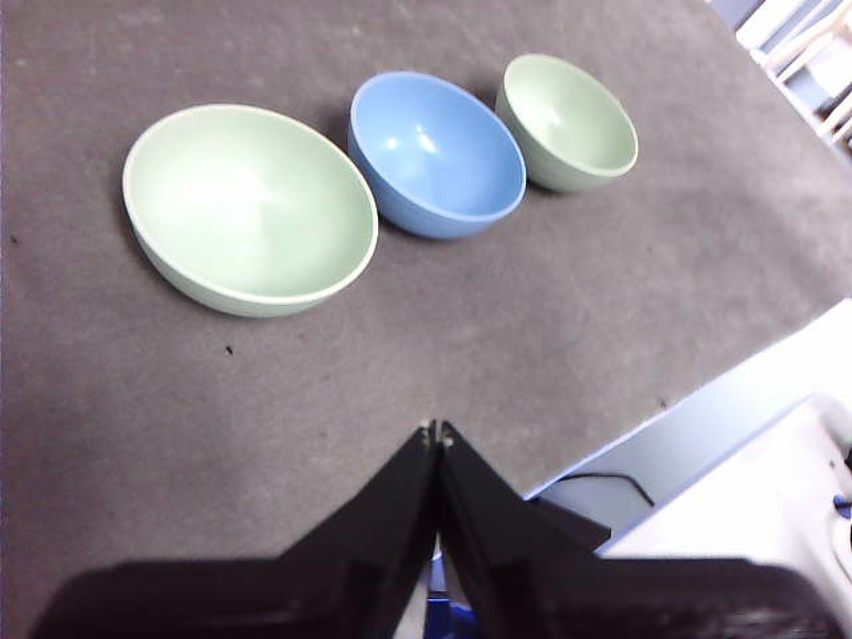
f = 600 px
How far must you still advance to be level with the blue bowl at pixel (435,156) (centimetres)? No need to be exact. 40 centimetres
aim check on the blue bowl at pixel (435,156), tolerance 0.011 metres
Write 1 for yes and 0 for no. 0
